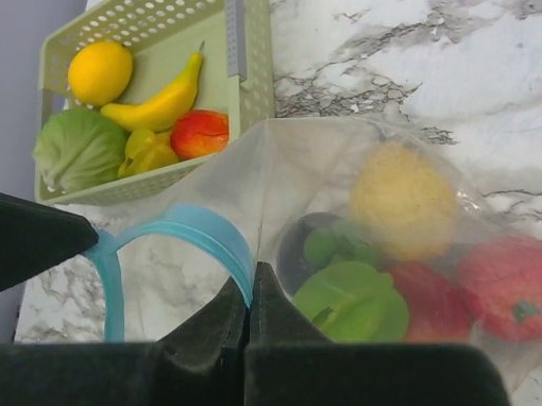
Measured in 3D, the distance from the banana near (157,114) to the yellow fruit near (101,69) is 10.5 cm.
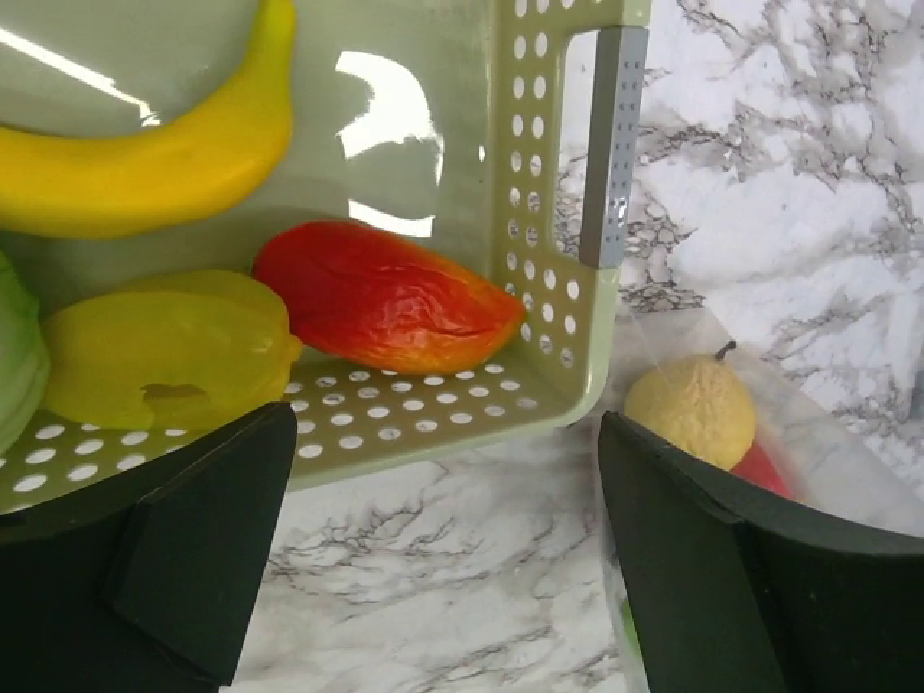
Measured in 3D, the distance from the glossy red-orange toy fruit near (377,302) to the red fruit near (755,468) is 23.9 cm.
